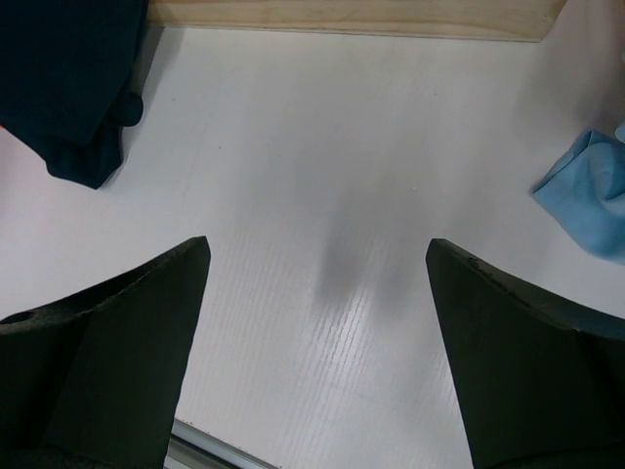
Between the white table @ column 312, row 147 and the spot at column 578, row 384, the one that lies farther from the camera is the white table @ column 312, row 147.
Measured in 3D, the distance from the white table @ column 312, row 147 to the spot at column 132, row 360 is 25.1 cm.
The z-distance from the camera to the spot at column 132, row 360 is 8.8 cm.
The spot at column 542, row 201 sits 26.6 cm from the camera.
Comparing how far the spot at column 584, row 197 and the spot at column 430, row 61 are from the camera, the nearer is the spot at column 584, row 197.
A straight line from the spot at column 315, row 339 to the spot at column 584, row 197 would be 22.2 cm long.
